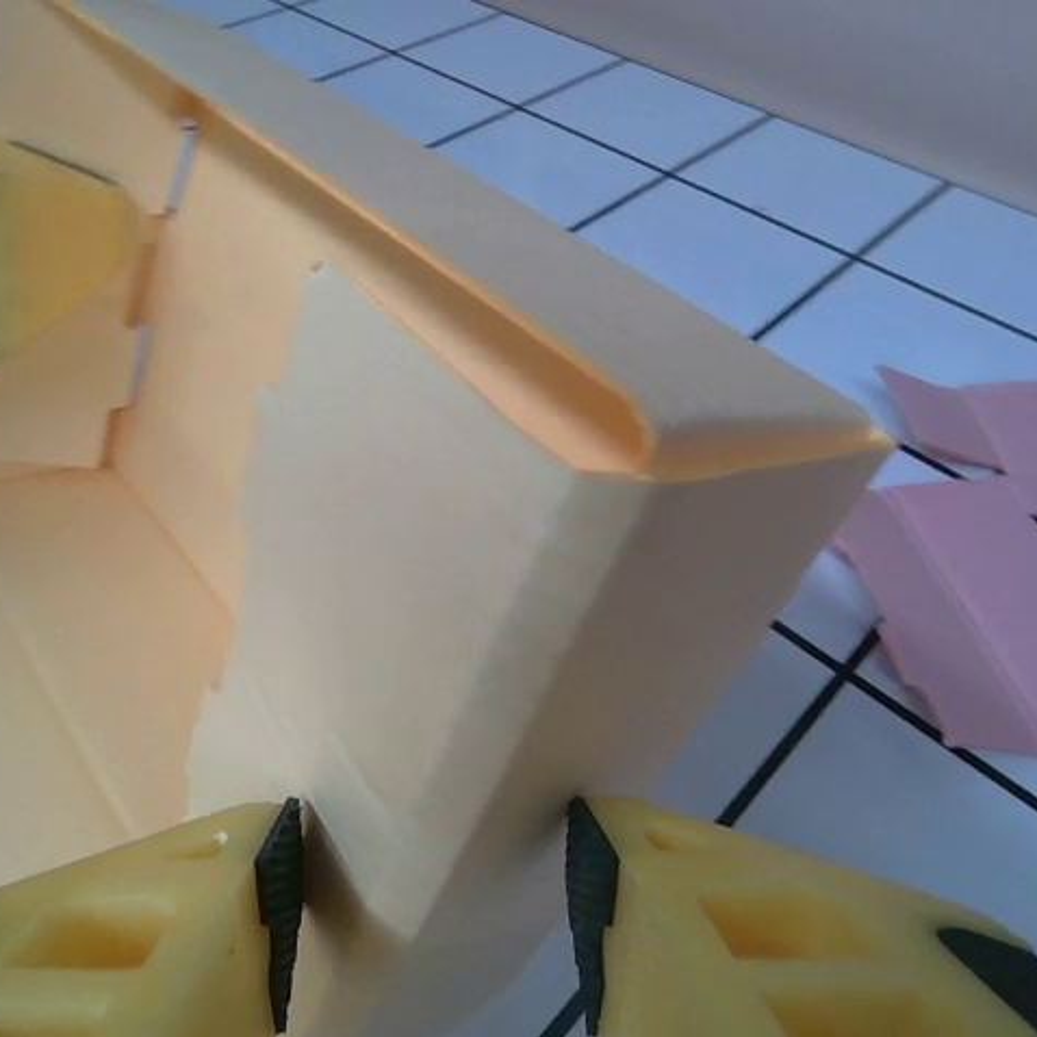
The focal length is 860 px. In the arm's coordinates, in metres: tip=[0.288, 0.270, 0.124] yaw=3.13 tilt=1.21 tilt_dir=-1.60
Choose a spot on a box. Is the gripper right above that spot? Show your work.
Box: pixel (441, 565)
Going straight down, the gripper lands at: (437, 846)
Error right in the image ~ -0.001 m
Error up in the image ~ 0.012 m
Image right, in the arm's axes = (cos(yaw), sin(yaw)) = (cos(3.13), sin(3.13)) = (-1.000, 0.012)
Image up, in the arm's axes = (-sin(yaw), cos(yaw)) = (-0.012, -1.000)
Move = error right * image right + error up * image up = -0.001 * (-1.000, 0.012) + 0.012 * (-0.012, -1.000) = (0.001, -0.012) m
Goal = tip + move = (0.288, 0.270) + (0.001, -0.012) = (0.289, 0.258) m
Distance to move = sqrt(0.001**2 + (-0.012)**2) = 0.012 m
Lined up (within 0.02 m)? 0.012 < 0.02, so yes
